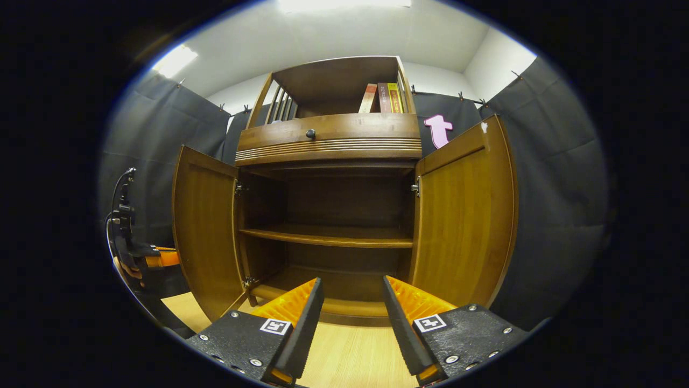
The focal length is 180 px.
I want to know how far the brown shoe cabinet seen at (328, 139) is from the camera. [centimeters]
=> 43.2 centimeters
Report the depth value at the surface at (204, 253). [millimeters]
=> 327 millimeters
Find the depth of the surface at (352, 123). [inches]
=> 16.8 inches
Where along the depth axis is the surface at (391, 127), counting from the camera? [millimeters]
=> 407 millimeters
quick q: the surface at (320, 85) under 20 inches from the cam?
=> No
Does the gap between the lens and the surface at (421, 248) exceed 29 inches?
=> No
